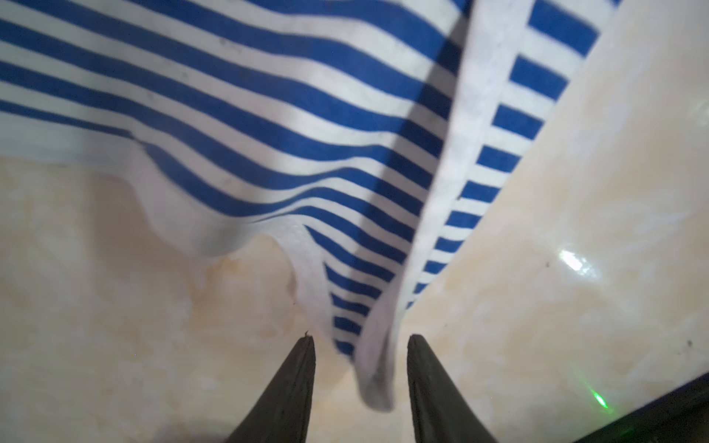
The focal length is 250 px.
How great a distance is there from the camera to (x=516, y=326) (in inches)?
4.27

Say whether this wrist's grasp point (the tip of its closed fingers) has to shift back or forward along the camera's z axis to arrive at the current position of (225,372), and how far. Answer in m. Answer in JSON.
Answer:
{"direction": "forward", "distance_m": 0.039}

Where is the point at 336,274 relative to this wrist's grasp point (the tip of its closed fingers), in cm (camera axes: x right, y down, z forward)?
(-0.7, -2.9, 0.2)

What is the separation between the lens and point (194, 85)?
70 mm

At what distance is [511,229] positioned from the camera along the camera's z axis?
0.288 ft

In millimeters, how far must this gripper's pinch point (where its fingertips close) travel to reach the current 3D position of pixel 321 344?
31

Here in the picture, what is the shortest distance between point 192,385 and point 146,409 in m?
0.048

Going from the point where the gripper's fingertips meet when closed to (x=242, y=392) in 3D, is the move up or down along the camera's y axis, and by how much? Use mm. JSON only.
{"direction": "down", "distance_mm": 45}

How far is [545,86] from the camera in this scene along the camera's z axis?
6.5cm

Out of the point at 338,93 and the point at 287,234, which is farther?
the point at 287,234

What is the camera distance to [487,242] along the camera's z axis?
0.090 m

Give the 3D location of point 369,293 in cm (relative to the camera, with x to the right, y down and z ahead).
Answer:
(0.5, 2.9, 9.8)

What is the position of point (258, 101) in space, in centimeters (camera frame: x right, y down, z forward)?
(-2.7, -2.9, 6.8)

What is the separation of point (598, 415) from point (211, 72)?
24.7 cm

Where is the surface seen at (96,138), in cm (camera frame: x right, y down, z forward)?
(-8.3, -2.3, 7.9)

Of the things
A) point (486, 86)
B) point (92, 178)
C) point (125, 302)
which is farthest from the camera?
point (125, 302)

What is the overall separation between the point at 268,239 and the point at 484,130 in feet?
0.260

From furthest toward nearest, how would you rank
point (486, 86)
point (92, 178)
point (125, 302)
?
point (125, 302), point (92, 178), point (486, 86)

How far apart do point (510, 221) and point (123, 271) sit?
15.5 centimetres

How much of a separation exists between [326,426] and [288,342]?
7.4 cm

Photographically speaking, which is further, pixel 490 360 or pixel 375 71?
pixel 490 360

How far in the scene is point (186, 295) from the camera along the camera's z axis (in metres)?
0.109

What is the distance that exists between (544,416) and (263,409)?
6.37 inches

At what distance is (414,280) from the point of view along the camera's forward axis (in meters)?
0.091

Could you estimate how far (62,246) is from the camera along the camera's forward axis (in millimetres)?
100

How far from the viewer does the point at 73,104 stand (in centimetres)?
7.4

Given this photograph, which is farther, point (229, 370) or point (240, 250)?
point (229, 370)
